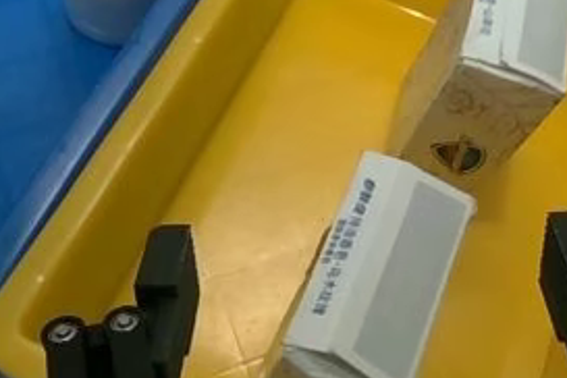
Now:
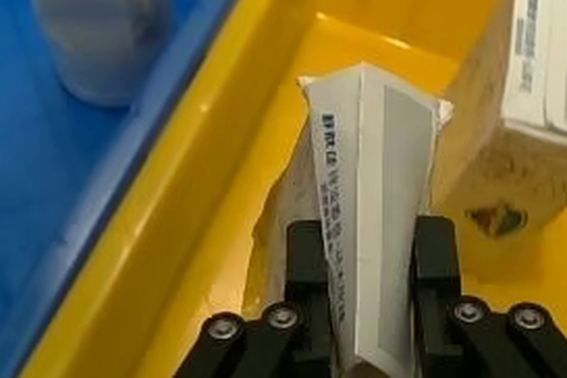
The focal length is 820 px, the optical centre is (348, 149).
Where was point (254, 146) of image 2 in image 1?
[245, 87]
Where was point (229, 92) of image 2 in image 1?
[222, 29]
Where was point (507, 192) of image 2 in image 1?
[468, 128]
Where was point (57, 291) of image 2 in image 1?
[57, 190]
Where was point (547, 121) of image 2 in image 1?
[502, 60]
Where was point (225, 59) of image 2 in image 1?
out of view
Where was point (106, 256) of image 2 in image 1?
[103, 162]
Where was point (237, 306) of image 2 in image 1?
[221, 228]
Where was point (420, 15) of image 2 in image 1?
out of view
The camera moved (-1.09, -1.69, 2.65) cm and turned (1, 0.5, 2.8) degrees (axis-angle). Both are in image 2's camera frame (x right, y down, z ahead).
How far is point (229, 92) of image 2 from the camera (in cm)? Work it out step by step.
Match in image 1: (222, 29)
Lens distortion: small
Without the rotation = (222, 29) rotated by (-1, -0.5, -2.8) degrees = (210, 50)
Disparity in y = 50 − 92 = -42 px
Pixels from centre = 50 − 149 = -99 px
Depth = (focal length × move down − pixels from centre × move ahead) / disparity = (820 × (-1.69) − (-99) × 2.65) / (-42) = (-1385.8 − (-262.35)) / (-42) = -1123.45 / (-42) = 26.7 cm
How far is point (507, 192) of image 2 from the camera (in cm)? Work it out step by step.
Match in image 1: (468, 128)
Lens distortion: small
Without the rotation = (468, 128) rotated by (-1, -0.5, -2.8) degrees = (460, 137)
Disparity in y = 137 − 192 = -55 px
Pixels from centre = 137 − 149 = -12 px
Depth = (focal length × move down − pixels from centre × move ahead) / disparity = (820 × (-1.69) − (-12) × 2.65) / (-55) = (-1385.8 − (-31.8)) / (-55) = -1354 / (-55) = 24.6 cm
